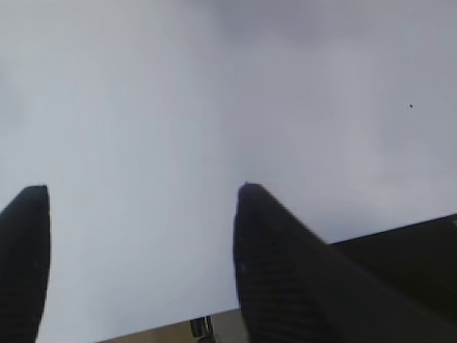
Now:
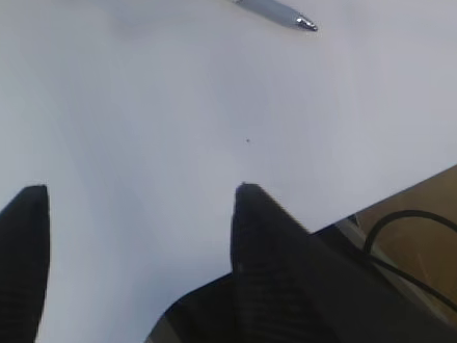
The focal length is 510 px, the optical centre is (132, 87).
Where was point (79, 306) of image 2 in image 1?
[219, 235]
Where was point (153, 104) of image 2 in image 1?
[313, 58]
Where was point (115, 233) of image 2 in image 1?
[261, 175]
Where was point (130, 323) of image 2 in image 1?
hidden
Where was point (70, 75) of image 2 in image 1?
[235, 21]
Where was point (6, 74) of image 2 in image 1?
[177, 13]
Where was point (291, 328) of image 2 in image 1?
on the gripper
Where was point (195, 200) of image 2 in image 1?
[346, 157]
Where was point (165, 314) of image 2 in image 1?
hidden
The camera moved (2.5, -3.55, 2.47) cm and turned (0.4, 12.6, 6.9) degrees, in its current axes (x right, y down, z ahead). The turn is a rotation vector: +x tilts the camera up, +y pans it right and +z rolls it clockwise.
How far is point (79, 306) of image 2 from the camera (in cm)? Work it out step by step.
In image 1: (219, 235)
Lens distortion: small
With the camera's turn undone = (219, 235) rotated by (-0.4, -12.6, -6.9) degrees = (123, 232)
Parallax in y = 232 - 306 = -74 px
Pixels from centre = 232 - 87 = 145 px
Depth = (focal length * move down - pixels from centre * move ahead) / parallax = (510 * (-3.55) - 145 * 2.47) / (-74) = (-1810.5 - 358.15) / (-74) = -2168.65 / (-74) = 29.3 cm
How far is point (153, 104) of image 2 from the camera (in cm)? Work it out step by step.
In image 1: (313, 58)
Lens distortion: small
With the camera's turn undone = (313, 58) rotated by (-0.4, -12.6, -6.9) degrees = (190, 49)
Parallax in y = 49 - 104 = -55 px
Pixels from centre = 49 - 87 = -38 px
Depth = (focal length * move down - pixels from centre * move ahead) / parallax = (510 * (-3.55) - (-38) * 2.47) / (-55) = (-1810.5 - (-93.86)) / (-55) = -1716.64 / (-55) = 31.2 cm
